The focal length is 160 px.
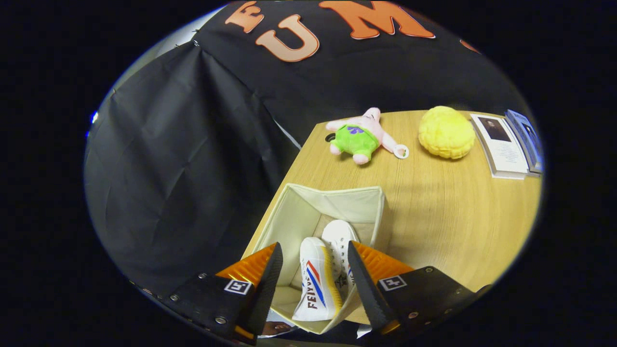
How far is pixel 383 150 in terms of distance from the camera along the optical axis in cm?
46.5

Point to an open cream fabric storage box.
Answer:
(308, 202)

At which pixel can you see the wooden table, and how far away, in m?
(434, 207), 0.280 m

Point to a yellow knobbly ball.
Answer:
(446, 132)

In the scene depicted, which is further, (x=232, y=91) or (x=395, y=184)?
(x=232, y=91)

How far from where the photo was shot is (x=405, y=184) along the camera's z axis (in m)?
0.362

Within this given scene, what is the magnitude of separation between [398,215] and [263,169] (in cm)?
89.5

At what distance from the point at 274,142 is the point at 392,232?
3.011 ft

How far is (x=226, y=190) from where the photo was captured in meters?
0.826

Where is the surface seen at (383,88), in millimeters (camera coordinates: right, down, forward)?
(303, -451, 520)

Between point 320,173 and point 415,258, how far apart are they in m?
0.447

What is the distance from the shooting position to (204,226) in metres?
0.731

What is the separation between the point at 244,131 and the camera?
0.848 meters

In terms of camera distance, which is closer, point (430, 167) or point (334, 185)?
point (430, 167)

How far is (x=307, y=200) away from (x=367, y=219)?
0.459ft

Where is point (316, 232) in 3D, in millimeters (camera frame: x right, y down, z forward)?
(9, 156, 387)

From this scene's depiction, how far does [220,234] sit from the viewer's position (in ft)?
2.655

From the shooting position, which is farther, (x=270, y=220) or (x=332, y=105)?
(x=332, y=105)

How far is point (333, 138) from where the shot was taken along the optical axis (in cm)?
64.3

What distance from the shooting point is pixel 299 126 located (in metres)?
0.991
